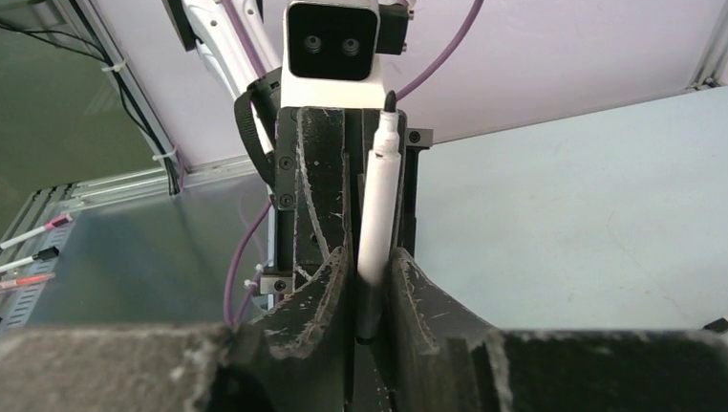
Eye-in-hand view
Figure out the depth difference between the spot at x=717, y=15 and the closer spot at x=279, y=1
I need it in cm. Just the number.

11.1

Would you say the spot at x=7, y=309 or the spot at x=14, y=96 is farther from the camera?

spot at x=14, y=96

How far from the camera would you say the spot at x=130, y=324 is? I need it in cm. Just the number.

53.3

